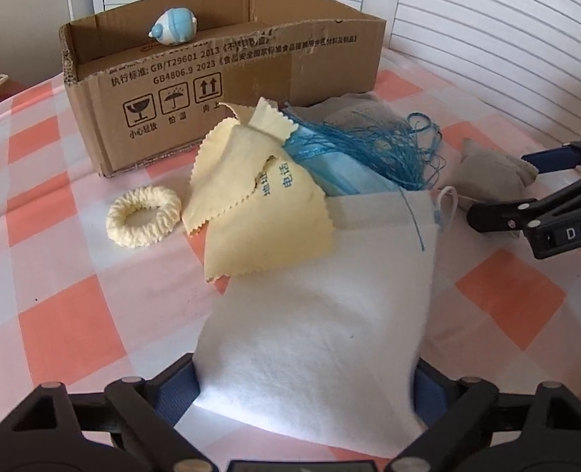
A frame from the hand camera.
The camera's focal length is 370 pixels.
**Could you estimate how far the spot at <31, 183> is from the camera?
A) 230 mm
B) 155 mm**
A

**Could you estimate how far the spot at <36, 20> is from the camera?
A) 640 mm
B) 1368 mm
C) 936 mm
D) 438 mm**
A

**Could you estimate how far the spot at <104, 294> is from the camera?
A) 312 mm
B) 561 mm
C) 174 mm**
C

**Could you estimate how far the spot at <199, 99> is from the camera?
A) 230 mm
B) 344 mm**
A

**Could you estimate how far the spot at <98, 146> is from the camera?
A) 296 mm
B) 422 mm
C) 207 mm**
C

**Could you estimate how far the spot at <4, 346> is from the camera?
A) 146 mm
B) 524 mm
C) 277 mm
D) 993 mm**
A

